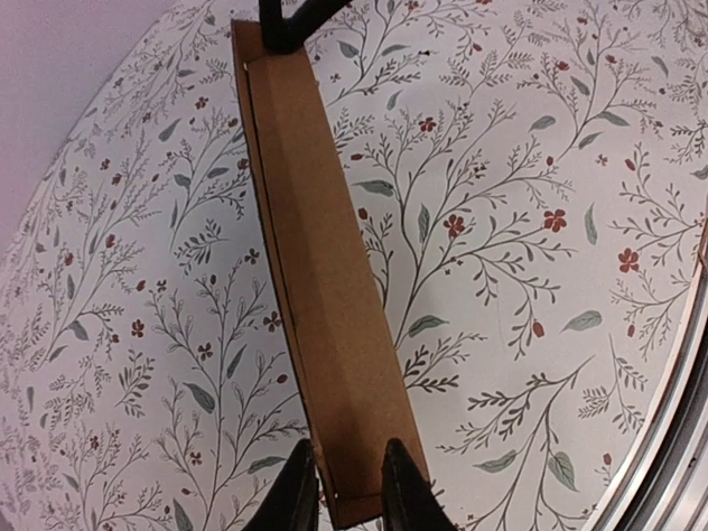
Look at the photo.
- closer to viewer the spot at (475, 184) vs the spot at (275, 120): the spot at (275, 120)
- greater camera distance (the spot at (467, 39), the spot at (623, 206)): the spot at (467, 39)
